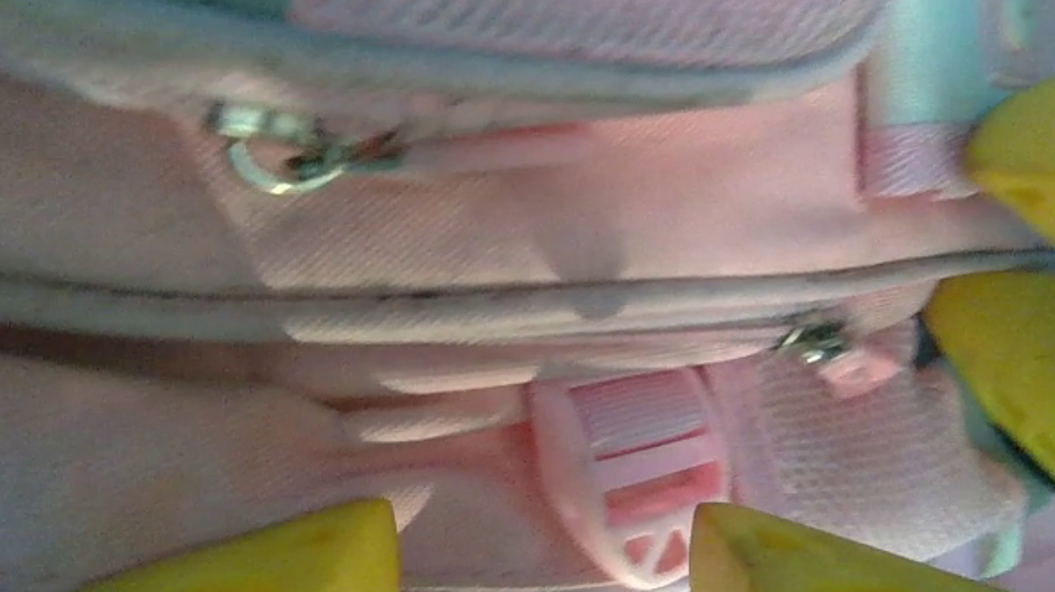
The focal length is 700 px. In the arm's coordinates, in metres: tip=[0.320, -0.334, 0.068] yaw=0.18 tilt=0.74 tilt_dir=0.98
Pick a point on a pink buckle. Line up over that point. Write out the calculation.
Pink buckle: at (627, 472)
Spot straight below the gripper: (505, 521)
Offset right in the picture ~ 0.015 m
Offset up in the picture ~ 0.008 m
Picture right, in the arm's axes = (cos(yaw), sin(yaw)) = (cos(0.18), sin(0.18)) = (0.984, 0.179)
Picture up, in the arm's axes = (-sin(yaw), cos(yaw)) = (-0.179, 0.984)
Move = offset right * picture right + offset up * picture up = 0.015 * (0.984, 0.179) + 0.008 * (-0.179, 0.984) = (0.013, 0.011) m
New position = tip + move = (0.320, -0.334) + (0.013, 0.011) = (0.333, -0.323) m
Distance to move = sqrt(0.013**2 + 0.011**2) = 0.017 m
Lined up to begin with (within 0.02 m)? 0.017 < 0.02, so yes
